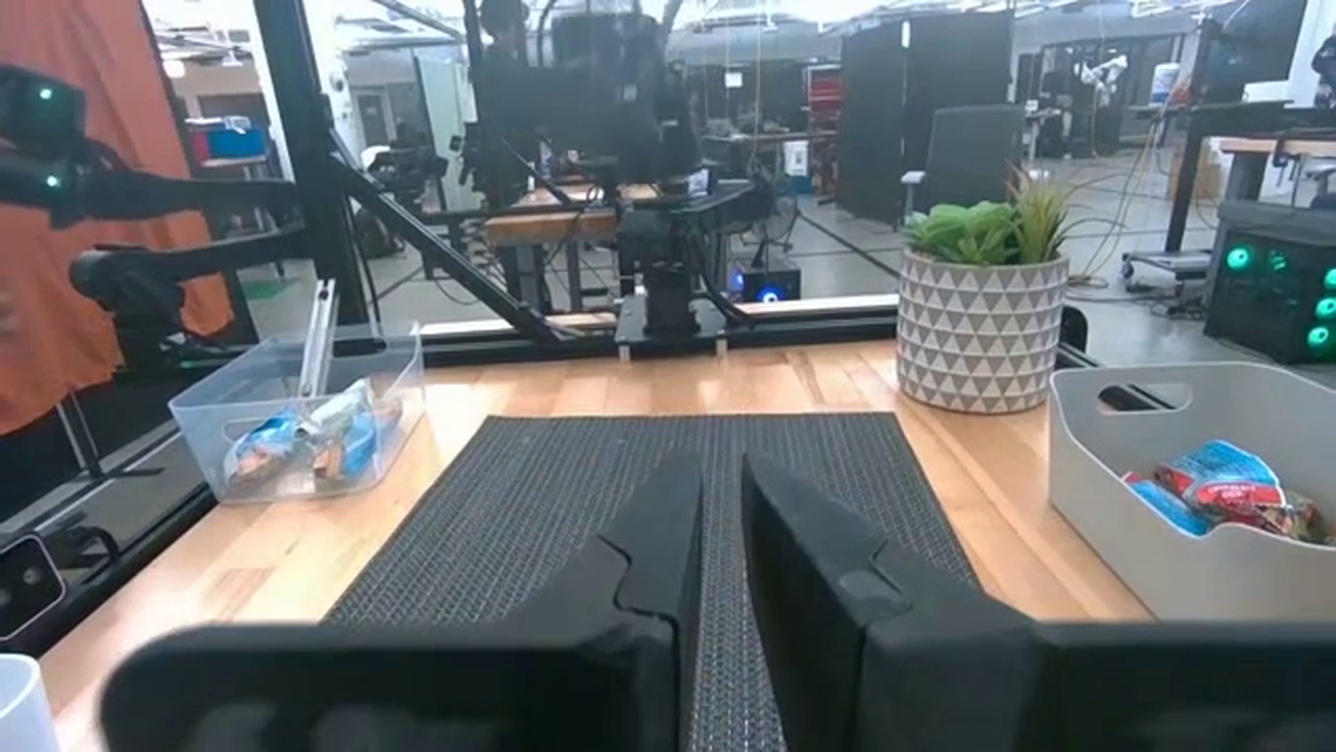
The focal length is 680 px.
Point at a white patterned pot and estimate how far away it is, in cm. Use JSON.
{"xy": [982, 312], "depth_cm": 53.0}
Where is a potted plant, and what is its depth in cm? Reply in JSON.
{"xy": [986, 264], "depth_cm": 53.8}
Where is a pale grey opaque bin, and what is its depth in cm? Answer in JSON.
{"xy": [1236, 573], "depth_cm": 27.7}
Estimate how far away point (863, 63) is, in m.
4.155
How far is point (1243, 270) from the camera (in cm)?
299.5
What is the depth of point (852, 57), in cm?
416.8
